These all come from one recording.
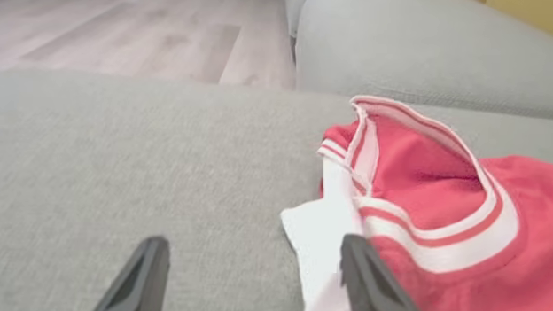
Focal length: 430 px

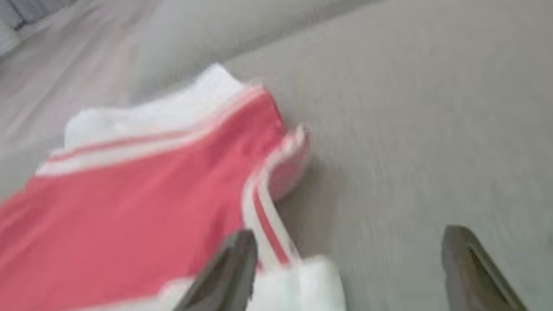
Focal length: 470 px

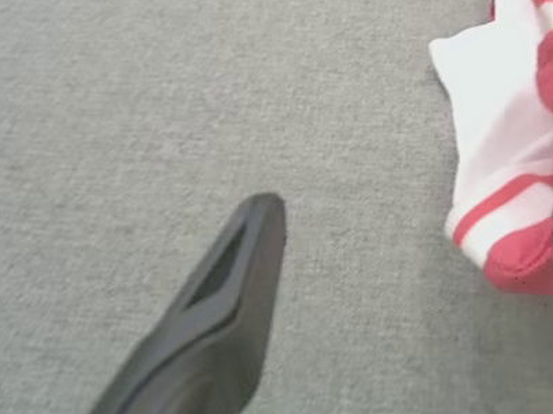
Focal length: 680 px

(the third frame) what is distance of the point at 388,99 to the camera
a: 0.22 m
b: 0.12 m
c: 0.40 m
a
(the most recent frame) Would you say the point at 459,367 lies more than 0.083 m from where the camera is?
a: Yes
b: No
a
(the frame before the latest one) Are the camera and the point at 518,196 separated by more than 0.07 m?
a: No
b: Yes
b
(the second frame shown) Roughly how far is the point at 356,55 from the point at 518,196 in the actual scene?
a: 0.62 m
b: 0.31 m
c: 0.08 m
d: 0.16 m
d
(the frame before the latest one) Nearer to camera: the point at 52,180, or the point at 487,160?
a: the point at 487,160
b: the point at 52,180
a
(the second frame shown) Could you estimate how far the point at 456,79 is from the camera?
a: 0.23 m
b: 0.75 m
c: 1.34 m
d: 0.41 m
a
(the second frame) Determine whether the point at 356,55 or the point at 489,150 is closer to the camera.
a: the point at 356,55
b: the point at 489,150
b
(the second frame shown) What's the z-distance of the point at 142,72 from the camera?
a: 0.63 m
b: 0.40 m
a
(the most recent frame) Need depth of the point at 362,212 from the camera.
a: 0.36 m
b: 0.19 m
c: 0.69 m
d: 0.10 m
b
